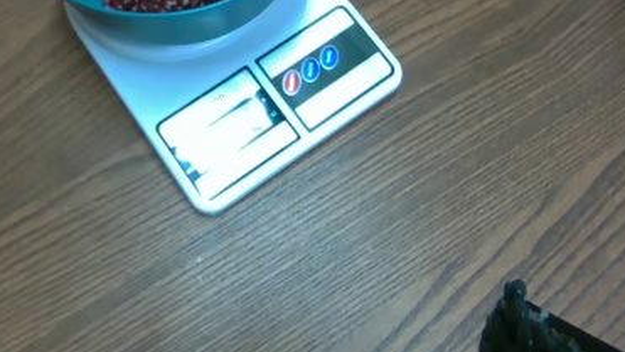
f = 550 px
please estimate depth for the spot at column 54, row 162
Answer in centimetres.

32.3 centimetres

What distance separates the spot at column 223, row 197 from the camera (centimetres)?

31.1 centimetres

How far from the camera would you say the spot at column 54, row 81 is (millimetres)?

338 millimetres

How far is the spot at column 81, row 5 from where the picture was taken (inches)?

9.6 inches

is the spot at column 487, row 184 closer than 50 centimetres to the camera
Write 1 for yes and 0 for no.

1

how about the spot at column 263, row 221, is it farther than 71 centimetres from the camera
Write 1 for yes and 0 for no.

0

